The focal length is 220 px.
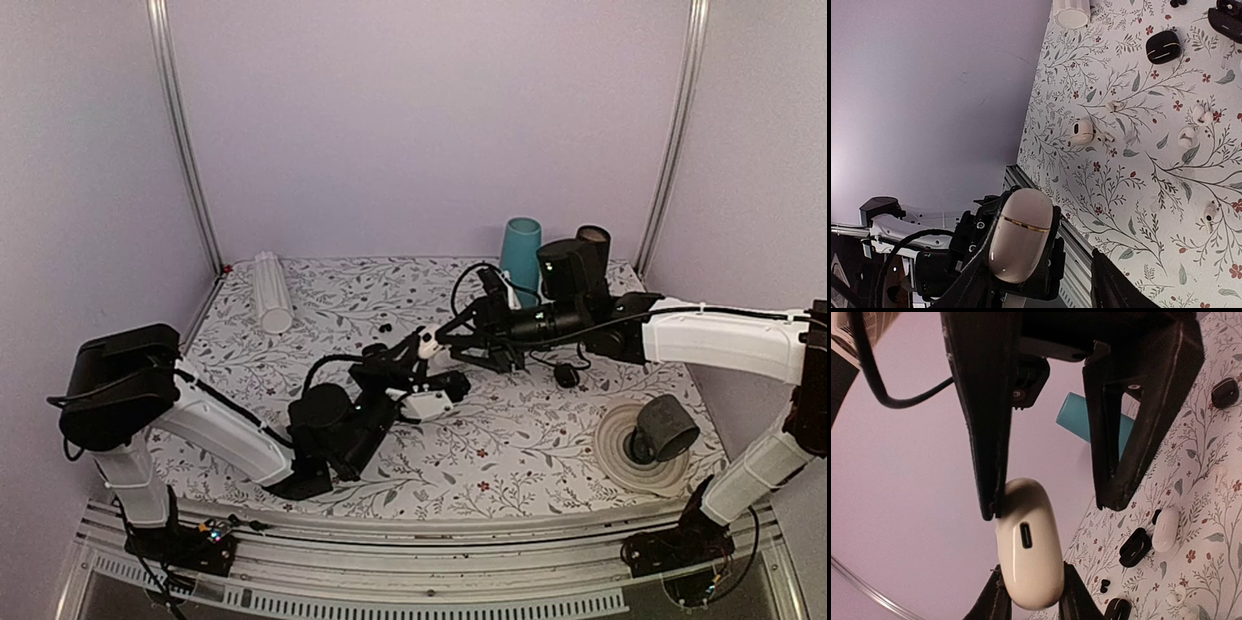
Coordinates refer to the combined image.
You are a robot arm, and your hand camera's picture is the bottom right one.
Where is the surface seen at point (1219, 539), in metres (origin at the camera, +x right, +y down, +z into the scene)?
(0.214, 0.089, 0.180)

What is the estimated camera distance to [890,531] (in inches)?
23.13

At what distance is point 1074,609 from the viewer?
0.061 m

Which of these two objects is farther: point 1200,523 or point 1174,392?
point 1200,523

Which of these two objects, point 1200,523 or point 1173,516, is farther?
point 1173,516

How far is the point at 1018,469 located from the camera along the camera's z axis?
63.2cm

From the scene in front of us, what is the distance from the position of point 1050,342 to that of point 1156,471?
0.378m

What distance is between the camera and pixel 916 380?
2.034 ft

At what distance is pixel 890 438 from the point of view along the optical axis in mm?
605

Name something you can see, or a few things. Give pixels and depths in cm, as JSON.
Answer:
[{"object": "white charging case", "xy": [1027, 547], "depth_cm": 6.7}]

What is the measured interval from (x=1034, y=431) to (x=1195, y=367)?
0.585 m

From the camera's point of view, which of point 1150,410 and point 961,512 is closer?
point 1150,410

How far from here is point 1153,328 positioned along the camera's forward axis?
0.204ft

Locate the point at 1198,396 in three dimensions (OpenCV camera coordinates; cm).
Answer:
(30.8, -12.6, 32.2)

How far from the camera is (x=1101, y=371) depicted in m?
0.099

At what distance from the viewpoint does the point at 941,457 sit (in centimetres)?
61.7

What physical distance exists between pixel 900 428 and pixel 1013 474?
39.8cm

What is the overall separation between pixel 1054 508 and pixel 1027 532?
22.79 inches
